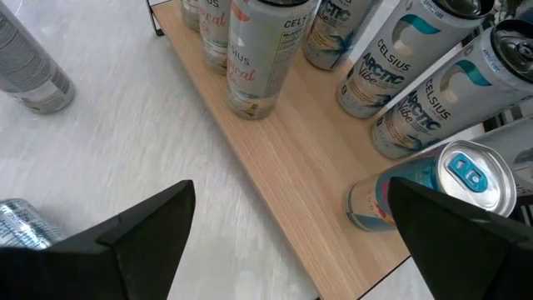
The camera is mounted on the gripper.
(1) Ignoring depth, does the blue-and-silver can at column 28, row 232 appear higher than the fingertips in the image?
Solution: no
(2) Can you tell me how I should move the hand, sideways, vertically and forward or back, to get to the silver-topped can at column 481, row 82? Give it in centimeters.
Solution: right 14.0 cm, up 3.3 cm and forward 9.5 cm
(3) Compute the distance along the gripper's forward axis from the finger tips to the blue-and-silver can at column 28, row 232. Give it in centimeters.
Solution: about 9.5 cm
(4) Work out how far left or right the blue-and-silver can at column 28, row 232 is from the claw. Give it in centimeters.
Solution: left 21.5 cm
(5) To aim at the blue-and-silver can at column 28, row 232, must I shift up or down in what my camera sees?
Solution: down
